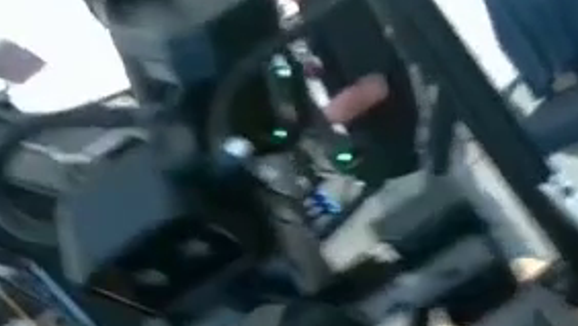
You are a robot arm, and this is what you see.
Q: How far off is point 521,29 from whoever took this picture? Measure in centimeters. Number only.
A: 265.3
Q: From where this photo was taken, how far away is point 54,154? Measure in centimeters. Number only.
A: 39.1
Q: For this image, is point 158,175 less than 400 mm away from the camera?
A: Yes
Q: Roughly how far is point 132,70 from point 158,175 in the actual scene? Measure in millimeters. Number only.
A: 58
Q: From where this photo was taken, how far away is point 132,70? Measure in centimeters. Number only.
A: 25.2
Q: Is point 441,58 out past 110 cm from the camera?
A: No
